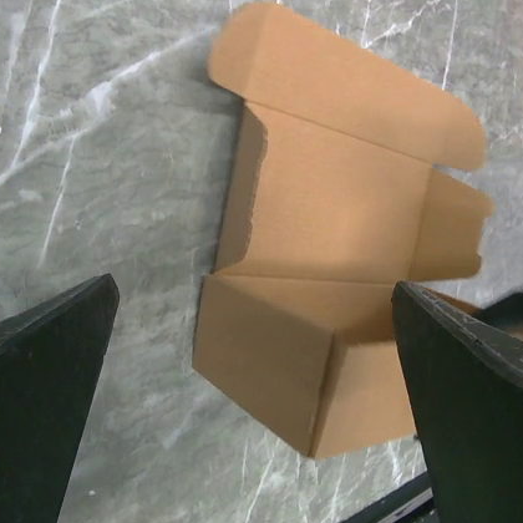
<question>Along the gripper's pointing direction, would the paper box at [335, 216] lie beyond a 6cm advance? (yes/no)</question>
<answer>Yes</answer>
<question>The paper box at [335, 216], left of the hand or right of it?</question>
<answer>right</answer>
